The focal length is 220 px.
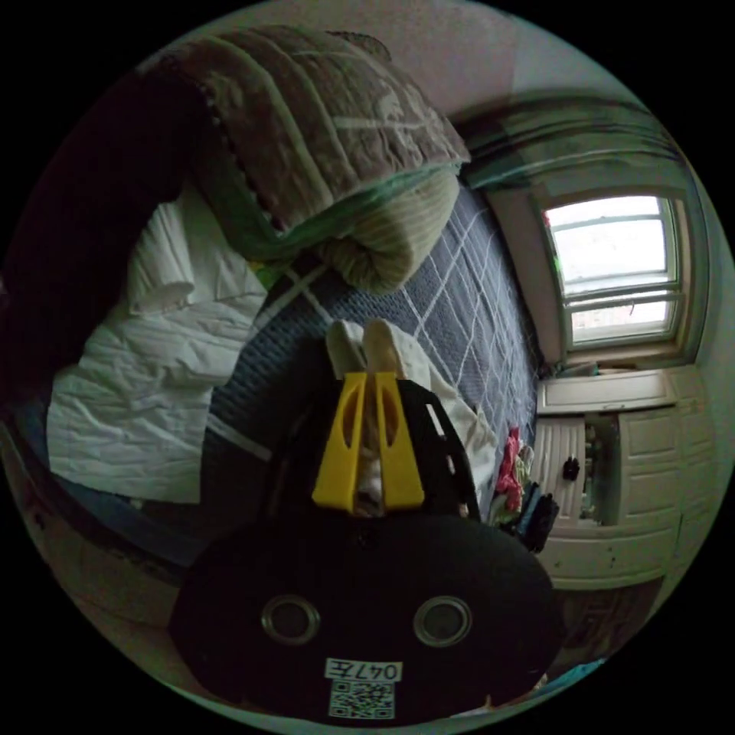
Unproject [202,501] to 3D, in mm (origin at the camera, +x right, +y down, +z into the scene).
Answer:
(-150, 113, 138)

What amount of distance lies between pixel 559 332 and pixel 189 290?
100.37 inches

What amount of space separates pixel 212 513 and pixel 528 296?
7.515 ft

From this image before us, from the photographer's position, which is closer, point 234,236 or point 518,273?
point 234,236

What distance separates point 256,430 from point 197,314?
0.384 ft

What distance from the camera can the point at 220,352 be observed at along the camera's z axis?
14.5 centimetres

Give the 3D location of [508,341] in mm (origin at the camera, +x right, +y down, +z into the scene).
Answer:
(781, -182, 1062)

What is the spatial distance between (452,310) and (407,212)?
14.47 inches

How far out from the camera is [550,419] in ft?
5.339

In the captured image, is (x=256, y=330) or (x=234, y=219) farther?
(x=256, y=330)

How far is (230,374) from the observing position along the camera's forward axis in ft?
0.491

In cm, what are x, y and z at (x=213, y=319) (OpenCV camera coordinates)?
(-12.4, -4.3, 14.2)

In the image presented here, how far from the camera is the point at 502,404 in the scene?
0.913 m

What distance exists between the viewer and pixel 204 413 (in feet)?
0.491

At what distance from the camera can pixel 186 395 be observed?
0.135m

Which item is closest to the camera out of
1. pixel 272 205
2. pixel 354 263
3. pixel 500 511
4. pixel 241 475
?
pixel 272 205

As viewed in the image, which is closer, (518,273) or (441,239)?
(441,239)

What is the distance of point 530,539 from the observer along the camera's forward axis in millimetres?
740

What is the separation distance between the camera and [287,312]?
218mm

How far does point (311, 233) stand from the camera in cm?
17.0

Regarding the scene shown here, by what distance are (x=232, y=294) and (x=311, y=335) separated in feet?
0.335

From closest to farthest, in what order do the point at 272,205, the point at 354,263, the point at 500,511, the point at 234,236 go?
the point at 272,205 → the point at 234,236 → the point at 354,263 → the point at 500,511

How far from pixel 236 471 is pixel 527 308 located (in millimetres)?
2311
